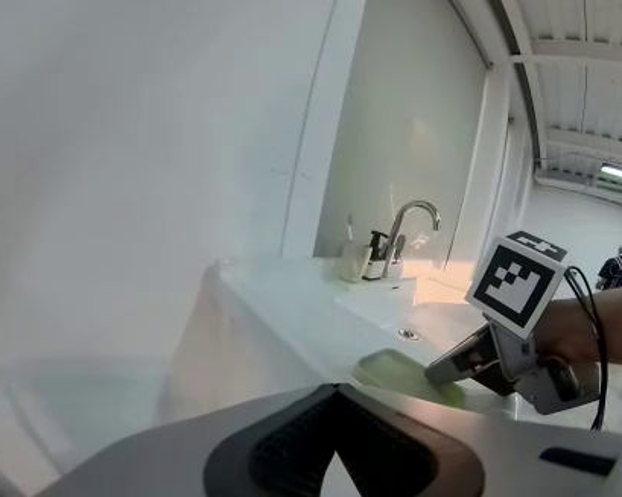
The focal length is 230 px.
camera proximity the tray at (397, 370) vs pixel (514, 137) = the tray at (397, 370)
line length pixel (370, 210) to pixel (432, 149) = 61.1 cm
depth margin pixel (432, 149) over pixel (370, 210) = 19.8 cm
pixel (479, 237) / the tray at (397, 370) distance = 182.6 cm
pixel (412, 193) vs pixel (209, 207) nearer = pixel (209, 207)
pixel (479, 237) depth = 156.5 cm
pixel (481, 212) depth from viewpoint = 155.1 cm
